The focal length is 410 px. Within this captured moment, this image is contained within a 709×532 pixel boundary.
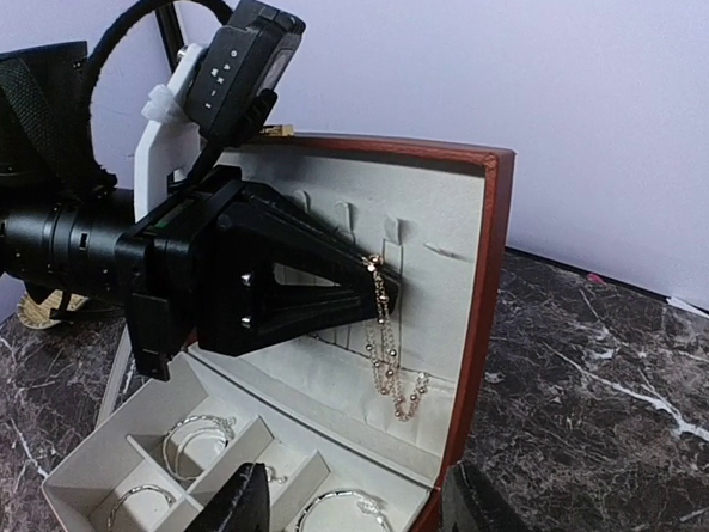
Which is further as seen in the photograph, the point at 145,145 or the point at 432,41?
the point at 432,41

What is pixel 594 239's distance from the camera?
40.2cm

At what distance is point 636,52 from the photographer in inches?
10.73

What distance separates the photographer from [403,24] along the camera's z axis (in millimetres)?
407

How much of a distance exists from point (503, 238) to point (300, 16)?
48.3cm

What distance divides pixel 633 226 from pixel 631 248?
0.026m

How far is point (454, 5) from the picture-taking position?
1.173 feet

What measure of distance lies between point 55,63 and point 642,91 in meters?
0.427

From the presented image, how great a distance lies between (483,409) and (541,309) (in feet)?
0.423

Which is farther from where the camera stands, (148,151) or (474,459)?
(474,459)

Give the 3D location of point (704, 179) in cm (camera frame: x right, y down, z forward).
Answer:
(33.3, -8.4, 28.6)

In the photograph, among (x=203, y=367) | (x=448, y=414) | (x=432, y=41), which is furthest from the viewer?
(x=432, y=41)

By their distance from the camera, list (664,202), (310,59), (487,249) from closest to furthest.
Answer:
(487,249) < (664,202) < (310,59)

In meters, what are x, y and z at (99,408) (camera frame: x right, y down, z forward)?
(-0.260, 0.144, 0.345)

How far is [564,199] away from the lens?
403 mm

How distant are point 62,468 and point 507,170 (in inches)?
13.29

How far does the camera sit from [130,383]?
370 mm

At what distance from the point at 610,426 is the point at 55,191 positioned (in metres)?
0.385

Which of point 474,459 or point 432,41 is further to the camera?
point 432,41

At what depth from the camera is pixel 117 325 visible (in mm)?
449

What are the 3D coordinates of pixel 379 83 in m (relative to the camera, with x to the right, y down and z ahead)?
(0.031, -0.226, 0.473)

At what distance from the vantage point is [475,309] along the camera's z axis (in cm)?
15.2

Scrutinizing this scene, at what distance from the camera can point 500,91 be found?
1.264ft
